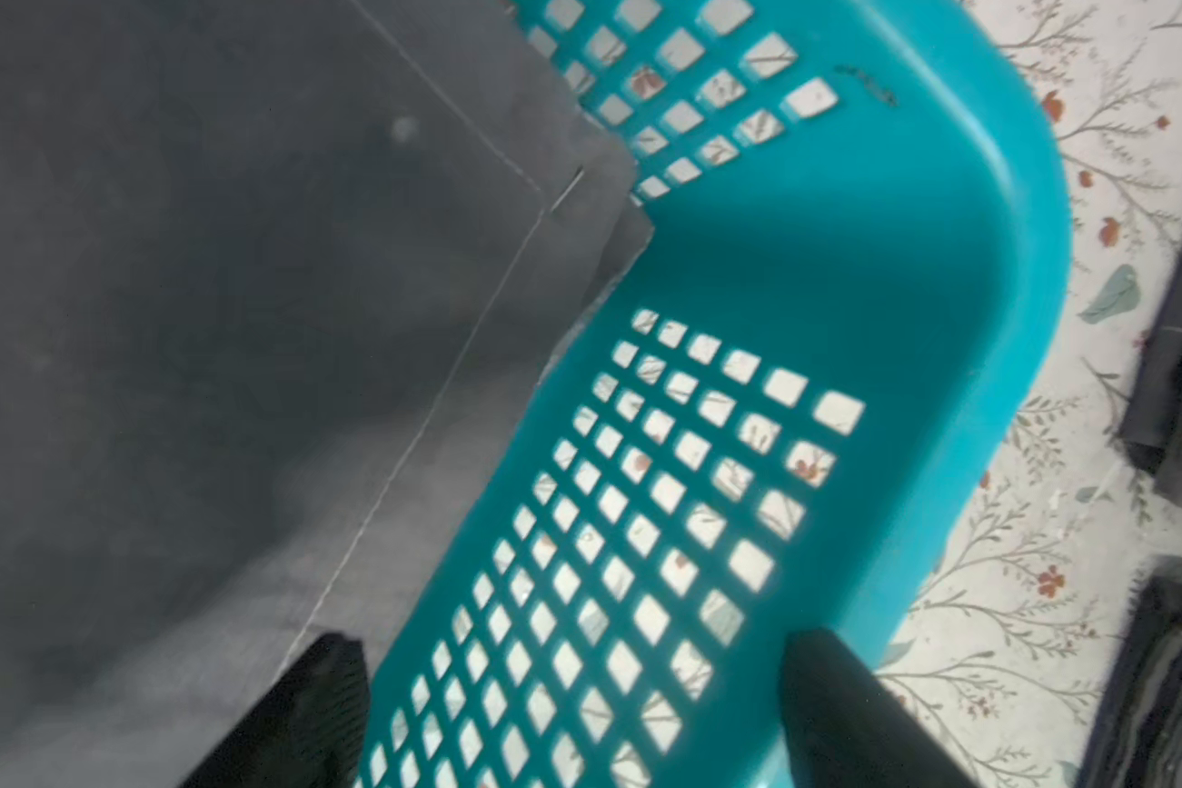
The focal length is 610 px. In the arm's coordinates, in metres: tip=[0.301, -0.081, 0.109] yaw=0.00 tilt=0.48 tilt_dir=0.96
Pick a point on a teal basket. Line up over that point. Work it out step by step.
Teal basket: pixel (775, 133)
Going straight down, the gripper lands at: (487, 491)
Offset right in the image ≈ 0.049 m
Offset up in the image ≈ 0.082 m
Image right, in the arm's axes = (cos(yaw), sin(yaw)) = (cos(0.00), sin(0.00)) = (1.000, 0.000)
Image up, in the arm's axes = (-sin(yaw), cos(yaw)) = (0.000, 1.000)
Move = offset right * image right + offset up * image up = 0.049 * (1.000, 0.000) + 0.082 * (0.000, 1.000) = (0.049, 0.082) m
New position = tip + move = (0.301, -0.081) + (0.049, 0.082) = (0.350, 0.001) m
Distance to move = sqrt(0.049^2 + 0.082^2) = 0.096 m
Already lined up (within 0.02 m)? 0.096 >= 0.02, so no
